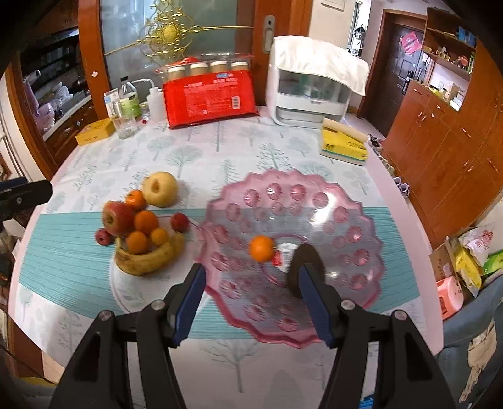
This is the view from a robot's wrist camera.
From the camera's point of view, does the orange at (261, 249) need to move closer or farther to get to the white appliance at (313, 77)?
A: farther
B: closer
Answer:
A
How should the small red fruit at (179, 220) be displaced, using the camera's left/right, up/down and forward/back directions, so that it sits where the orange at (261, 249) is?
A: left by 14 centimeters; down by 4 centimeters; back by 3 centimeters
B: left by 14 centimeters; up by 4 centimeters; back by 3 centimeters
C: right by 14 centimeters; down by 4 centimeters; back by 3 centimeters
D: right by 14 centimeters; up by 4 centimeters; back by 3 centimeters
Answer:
C
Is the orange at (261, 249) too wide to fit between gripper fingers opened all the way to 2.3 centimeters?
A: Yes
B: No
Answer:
A
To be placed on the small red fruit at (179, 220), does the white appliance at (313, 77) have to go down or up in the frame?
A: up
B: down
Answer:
B
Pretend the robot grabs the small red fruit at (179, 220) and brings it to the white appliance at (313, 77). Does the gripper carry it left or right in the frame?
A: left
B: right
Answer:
B
